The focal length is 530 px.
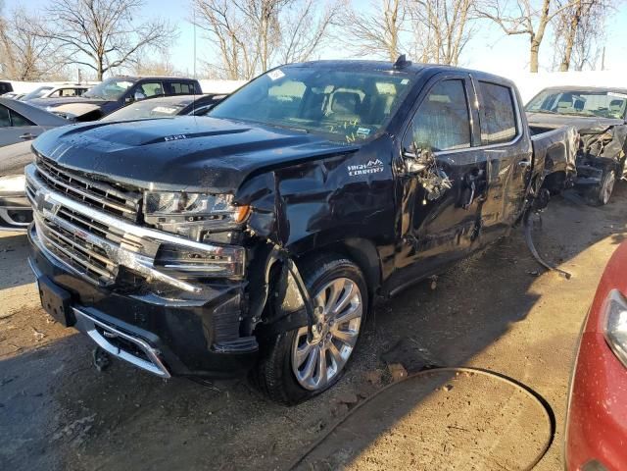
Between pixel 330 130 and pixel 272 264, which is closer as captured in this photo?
pixel 272 264

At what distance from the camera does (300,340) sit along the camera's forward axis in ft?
9.54

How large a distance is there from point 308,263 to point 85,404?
1.48 m

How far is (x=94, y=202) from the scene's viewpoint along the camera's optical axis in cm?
261

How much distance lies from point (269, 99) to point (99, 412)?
2.44m

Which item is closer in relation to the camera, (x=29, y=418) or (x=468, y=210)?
(x=29, y=418)

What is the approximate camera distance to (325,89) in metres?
3.87

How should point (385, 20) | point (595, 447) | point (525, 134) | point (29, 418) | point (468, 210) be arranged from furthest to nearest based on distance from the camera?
point (385, 20)
point (525, 134)
point (468, 210)
point (29, 418)
point (595, 447)

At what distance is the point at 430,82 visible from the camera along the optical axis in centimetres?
367

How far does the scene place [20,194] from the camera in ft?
16.5

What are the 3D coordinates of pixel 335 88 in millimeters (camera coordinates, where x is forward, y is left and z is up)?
(3840, -161, 1067)

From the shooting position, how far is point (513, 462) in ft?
8.84

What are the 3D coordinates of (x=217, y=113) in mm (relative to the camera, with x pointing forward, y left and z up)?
(4066, 737, 941)

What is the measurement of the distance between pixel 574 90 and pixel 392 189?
26.8ft

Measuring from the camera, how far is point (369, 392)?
324 centimetres

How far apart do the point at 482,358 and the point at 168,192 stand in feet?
8.25

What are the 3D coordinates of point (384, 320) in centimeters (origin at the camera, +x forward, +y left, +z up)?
(418, -56, -67)

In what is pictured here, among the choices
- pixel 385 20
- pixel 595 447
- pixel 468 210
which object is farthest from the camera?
pixel 385 20

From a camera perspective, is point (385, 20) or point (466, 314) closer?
point (466, 314)

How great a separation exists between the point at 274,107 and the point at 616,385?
9.36 ft

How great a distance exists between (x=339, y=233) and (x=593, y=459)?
1.55 meters

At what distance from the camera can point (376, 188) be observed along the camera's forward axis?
3082 mm

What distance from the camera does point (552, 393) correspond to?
10.8 feet
